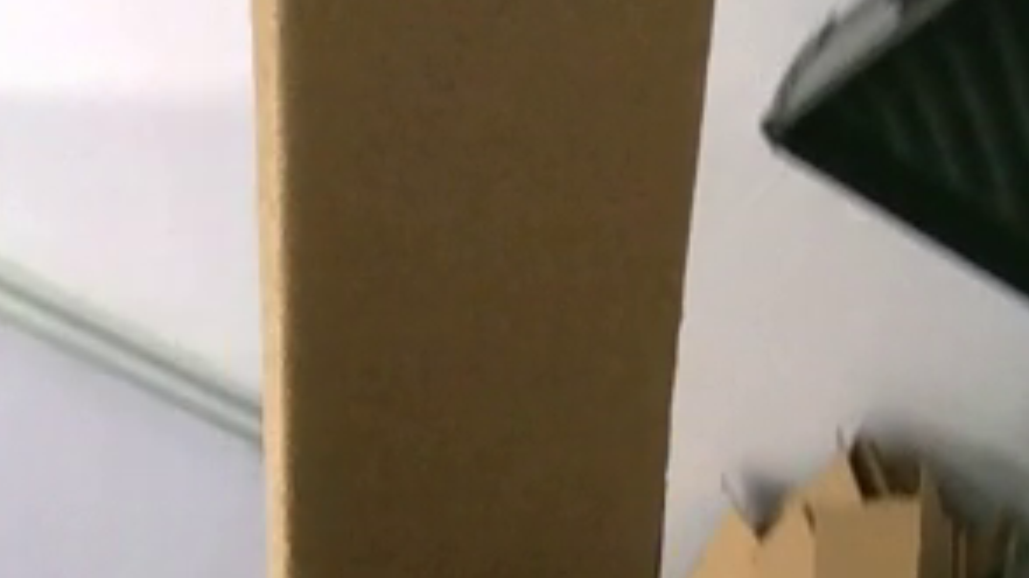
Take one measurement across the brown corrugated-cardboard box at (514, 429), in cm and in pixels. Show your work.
Actual size: about 3.0 cm
Edges: (267, 429), (666, 429)
Size in the image = 666 - 267 = 399 px
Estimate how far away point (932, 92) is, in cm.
50.9
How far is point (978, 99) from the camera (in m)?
0.50
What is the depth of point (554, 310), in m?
0.11
